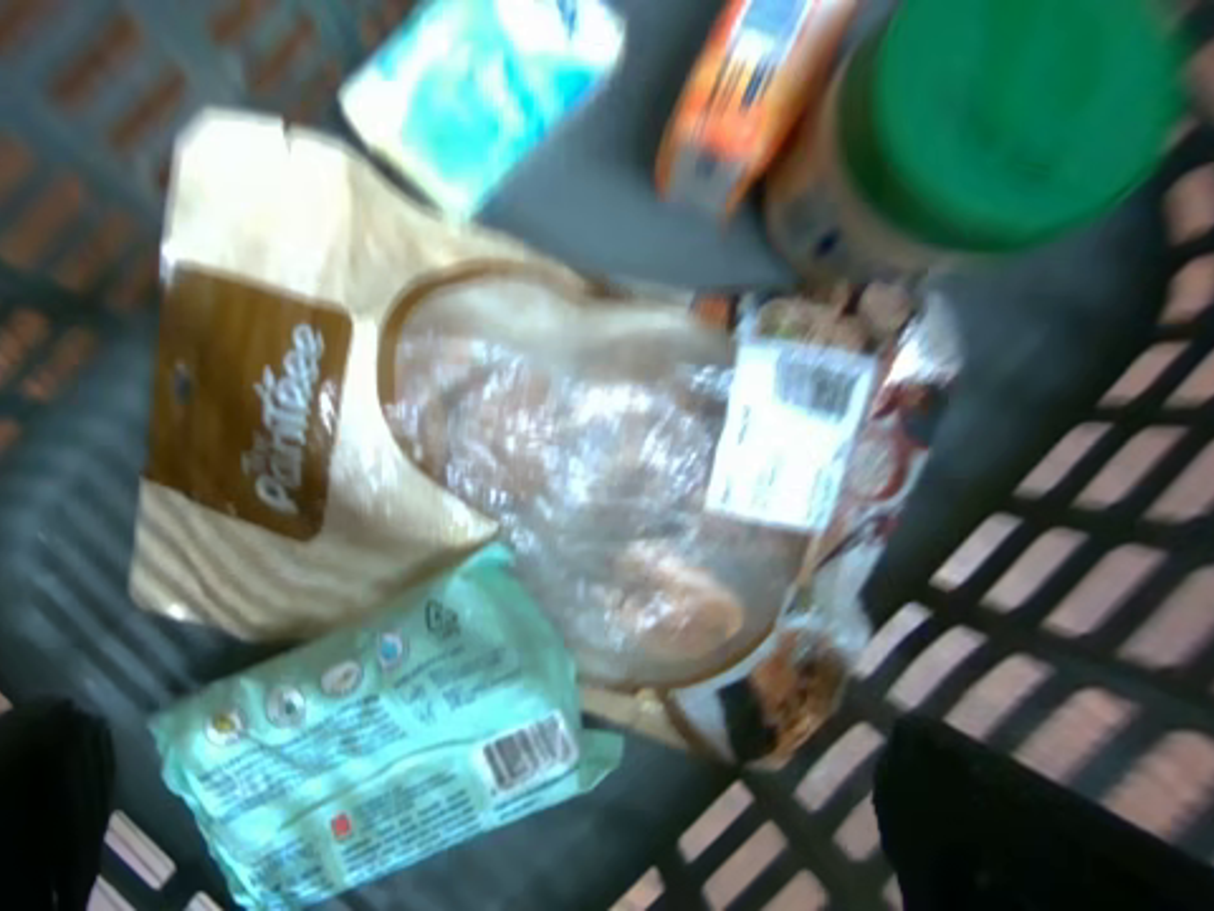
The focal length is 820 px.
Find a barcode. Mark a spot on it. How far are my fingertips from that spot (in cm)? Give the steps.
Where the fingertips would meet: pixel (478, 749), depth: about 9.5 cm
Barcode: pixel (537, 750), depth: about 23.6 cm
Ahead = object depth - fingertip depth = 23.6 - 9.5 = 14.1 cm
Right of the fingertips: about 1.6 cm
Down from the fingertips: about 5.0 cm
Straight-line distance = sqrt(ahead^2 + right^2 + down^2) = sqrt(14.1^2 + 1.6^2 + 5.0^2) = 15.0 cm
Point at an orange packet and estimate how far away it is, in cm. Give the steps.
Pixel: (767, 59)
Edges: (694, 66), (798, 118)
Span in pixels = sqrt((798 - 694)^2 + (118 - 66)^2) = 116 px
True span: about 3.1 cm
Distance from the camera = focal length * true span / span in pixels = 820 * 3.1 / 116 = 21.9 cm
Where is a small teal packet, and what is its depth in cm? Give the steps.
Pixel: (395, 737)
Edges: (203, 834), (568, 653)
Span in pixels = sqrt((568 - 203)^2 + (834 - 653)^2) = 407 px
True span: about 11.9 cm
Distance from the camera = focal length * true span / span in pixels = 820 * 11.9 / 407 = 24.0 cm
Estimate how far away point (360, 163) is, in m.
0.23
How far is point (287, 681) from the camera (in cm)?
23.7
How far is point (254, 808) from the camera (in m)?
0.24
